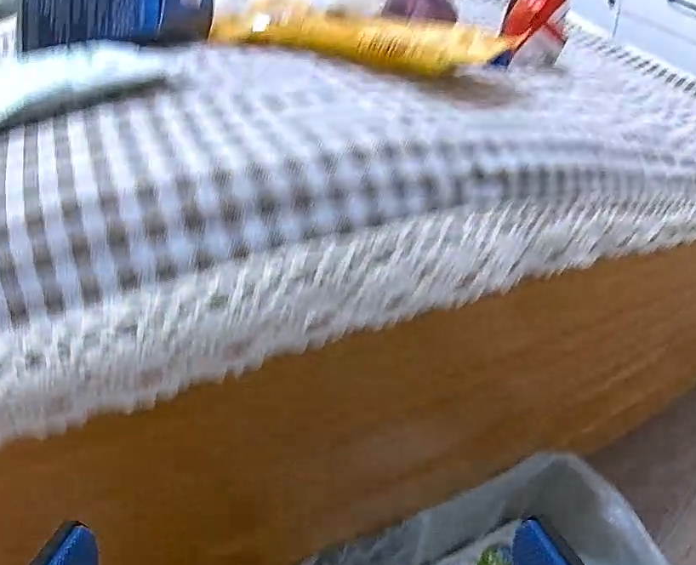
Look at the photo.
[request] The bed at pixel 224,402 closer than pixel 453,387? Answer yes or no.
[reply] Yes
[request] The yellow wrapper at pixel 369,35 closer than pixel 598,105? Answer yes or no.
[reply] Yes
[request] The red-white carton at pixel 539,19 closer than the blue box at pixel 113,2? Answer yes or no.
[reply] No
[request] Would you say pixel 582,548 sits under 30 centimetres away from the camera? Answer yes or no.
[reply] No
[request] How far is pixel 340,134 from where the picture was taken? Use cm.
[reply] 20.2 centimetres
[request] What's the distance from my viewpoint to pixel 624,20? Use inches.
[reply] 49.4 inches
